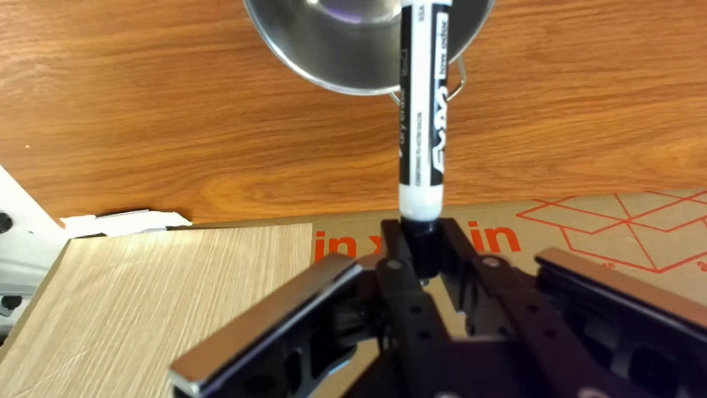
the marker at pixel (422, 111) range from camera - 146 mm
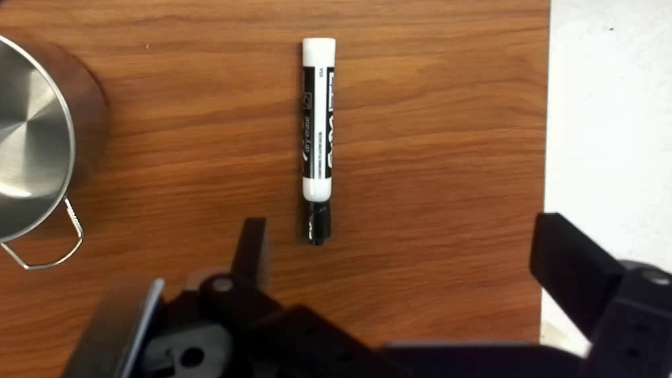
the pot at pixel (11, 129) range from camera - 265 mm
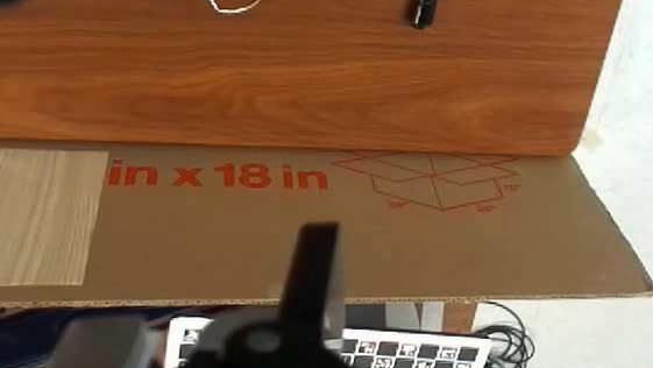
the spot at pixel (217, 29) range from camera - 607 mm
